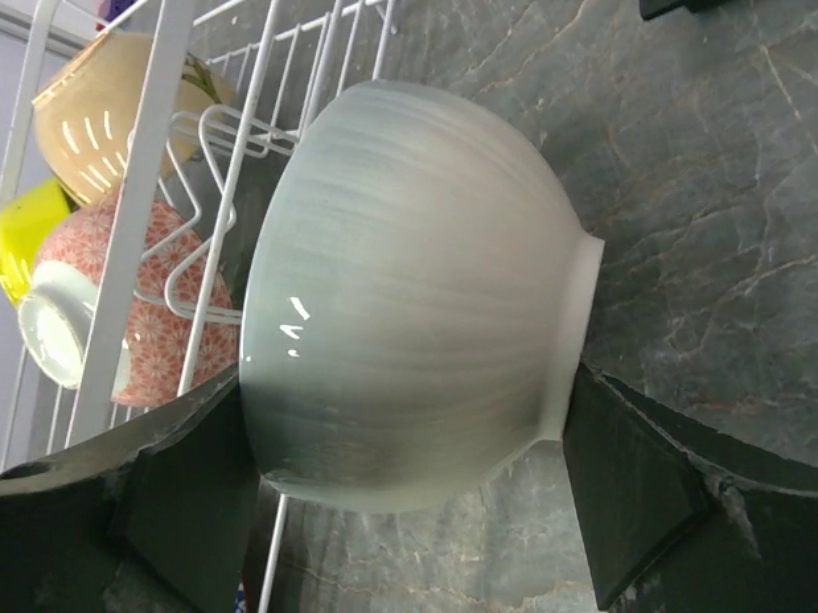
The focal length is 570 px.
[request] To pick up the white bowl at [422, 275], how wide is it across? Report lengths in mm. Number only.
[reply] 70
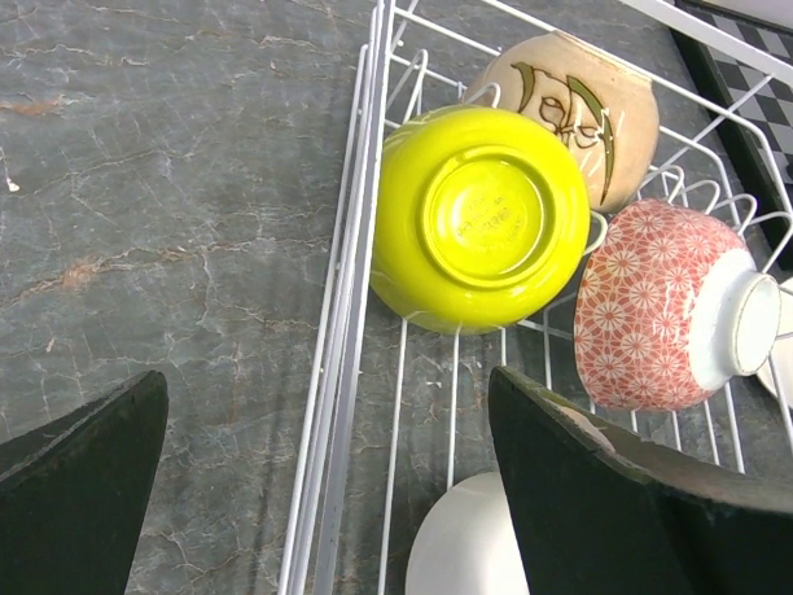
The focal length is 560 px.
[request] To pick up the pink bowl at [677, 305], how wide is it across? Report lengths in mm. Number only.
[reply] 92
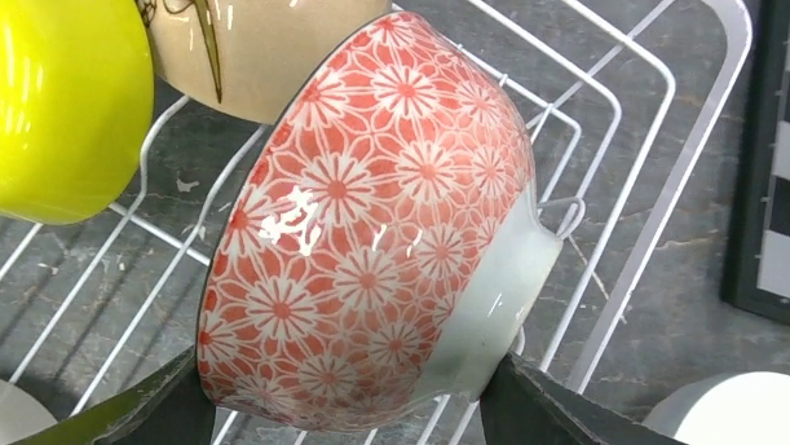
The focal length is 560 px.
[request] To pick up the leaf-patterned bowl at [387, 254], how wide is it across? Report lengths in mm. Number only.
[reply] 65
